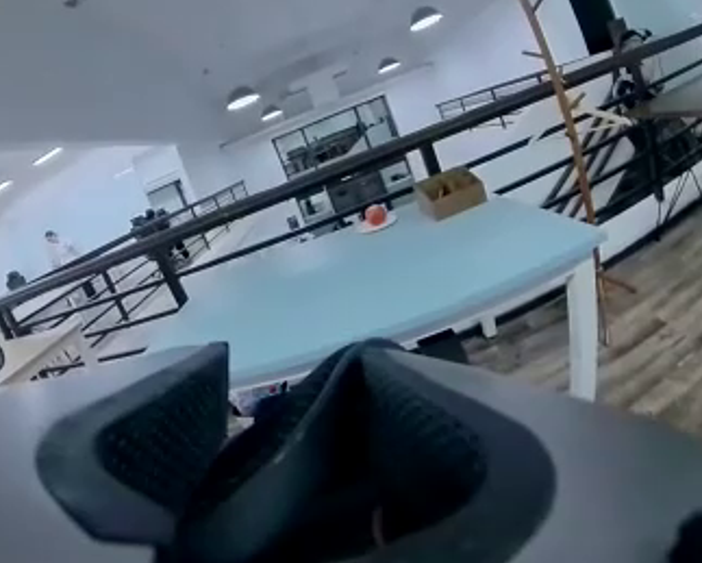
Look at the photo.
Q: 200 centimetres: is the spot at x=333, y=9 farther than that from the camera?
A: Yes
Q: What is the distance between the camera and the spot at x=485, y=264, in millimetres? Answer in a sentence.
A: Looking through the camera, the spot at x=485, y=264 is about 750 millimetres away.
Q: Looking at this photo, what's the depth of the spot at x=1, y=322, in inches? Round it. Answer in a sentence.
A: The estimated depth of the spot at x=1, y=322 from the camera is 62 inches.
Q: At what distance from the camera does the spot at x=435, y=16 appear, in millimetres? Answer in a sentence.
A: Seen from the camera, the spot at x=435, y=16 lies at a depth of 3843 millimetres.
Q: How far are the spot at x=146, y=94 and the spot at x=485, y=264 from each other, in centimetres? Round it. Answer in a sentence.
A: The spot at x=146, y=94 and the spot at x=485, y=264 are 505 centimetres apart.
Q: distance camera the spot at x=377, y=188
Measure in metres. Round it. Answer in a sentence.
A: The distance between the lens and the spot at x=377, y=188 is 9.10 metres.
